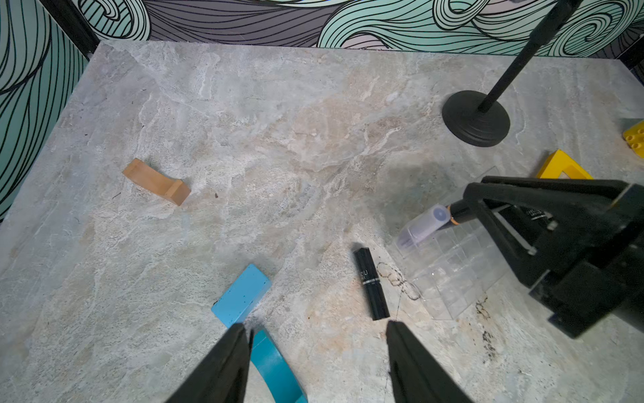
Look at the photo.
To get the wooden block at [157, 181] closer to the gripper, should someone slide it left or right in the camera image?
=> Right.
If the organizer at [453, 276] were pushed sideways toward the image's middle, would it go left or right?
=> Left.
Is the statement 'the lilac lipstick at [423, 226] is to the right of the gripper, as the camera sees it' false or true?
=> True.
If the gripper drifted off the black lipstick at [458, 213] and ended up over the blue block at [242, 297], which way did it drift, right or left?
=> Left.
